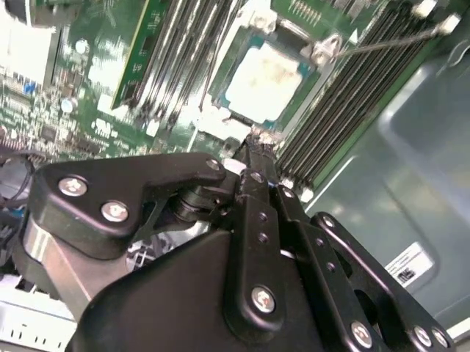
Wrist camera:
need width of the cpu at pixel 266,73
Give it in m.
approximately 0.043 metres
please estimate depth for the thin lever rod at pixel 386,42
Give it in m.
approximately 0.192 metres
